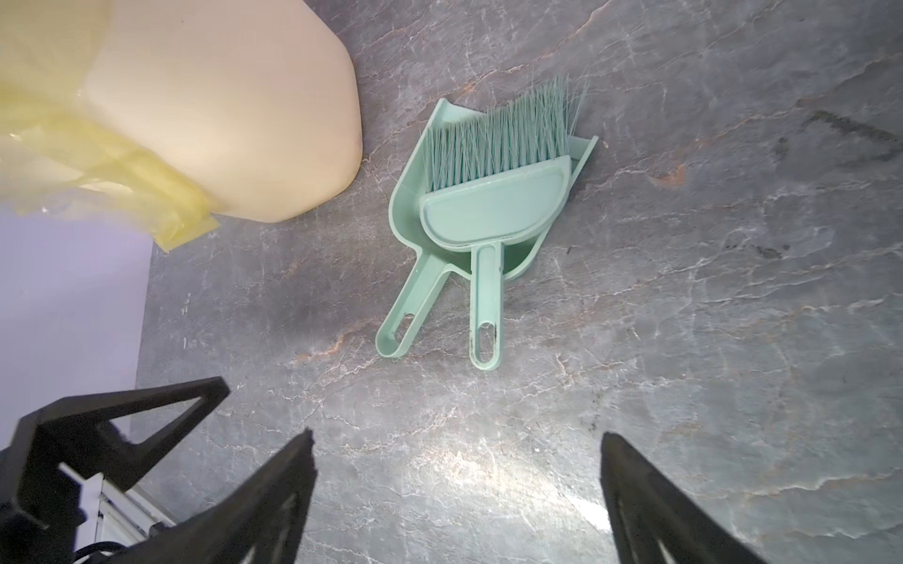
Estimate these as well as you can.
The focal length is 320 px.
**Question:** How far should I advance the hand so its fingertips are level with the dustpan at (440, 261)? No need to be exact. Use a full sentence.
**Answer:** Depth-wise, along the approach, the dustpan at (440, 261) lies in front of the fingers by 18 cm.

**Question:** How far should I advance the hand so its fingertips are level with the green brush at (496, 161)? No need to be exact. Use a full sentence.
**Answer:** Depth-wise, along the approach, the green brush at (496, 161) lies in front of the fingers by 20 cm.

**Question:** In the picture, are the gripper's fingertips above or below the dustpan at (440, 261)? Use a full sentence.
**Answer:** In the picture, the gripper's fingertips are below the dustpan at (440, 261).

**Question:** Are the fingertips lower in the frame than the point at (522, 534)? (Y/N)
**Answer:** N.

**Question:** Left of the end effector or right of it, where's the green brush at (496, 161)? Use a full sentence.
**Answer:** In this image, the green brush at (496, 161) sits on the gripper's right.

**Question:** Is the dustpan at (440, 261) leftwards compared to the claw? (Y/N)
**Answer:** Y.

